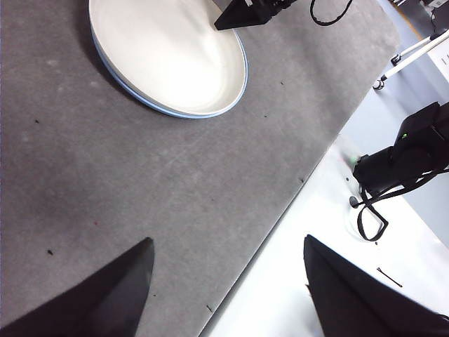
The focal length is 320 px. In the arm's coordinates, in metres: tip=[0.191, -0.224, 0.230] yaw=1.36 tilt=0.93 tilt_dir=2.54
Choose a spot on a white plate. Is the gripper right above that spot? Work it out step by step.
White plate: pixel (163, 48)
Going straight down, the gripper lands at: (125, 297)
Offset right in the image ≈ 0.000 m
Offset up in the image ≈ 0.288 m
Image right, in the arm's axes = (cos(yaw), sin(yaw)) = (cos(1.36), sin(1.36)) = (0.209, 0.978)
Image up, in the arm's axes = (-sin(yaw), cos(yaw)) = (-0.978, 0.209)
Move = offset right * image right + offset up * image up = 0.000 * (0.209, 0.978) + 0.288 * (-0.978, 0.209) = (-0.282, 0.060) m
Goal = tip + move = (0.191, -0.224) + (-0.282, 0.060) = (-0.091, -0.164) m
Length of the move = sqrt((-0.282)^2 + 0.060^2) = 0.288 m
Lined up (within 0.02 m)? 0.288 >= 0.02, so no
